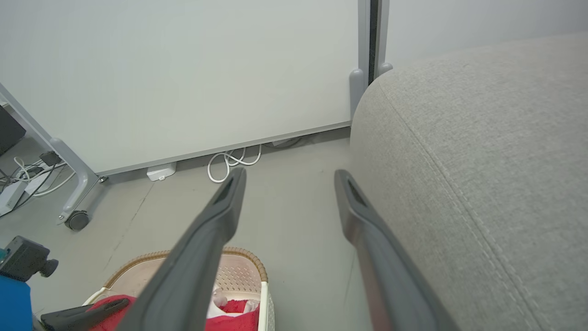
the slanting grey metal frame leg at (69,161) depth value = 72.5cm
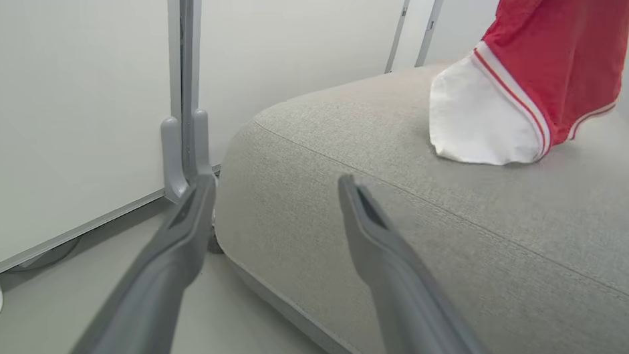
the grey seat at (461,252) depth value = 31.0cm
